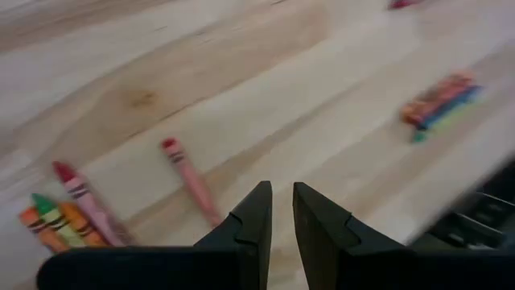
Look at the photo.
How far must you still advance to be level with the pink crayon near column 191, row 179? Answer in cm. Roughly is fine. 7 centimetres.
What side-to-side motion aligns the claw with the pink crayon near column 191, row 179? Answer in cm. Roughly is fine. Left 6 centimetres.
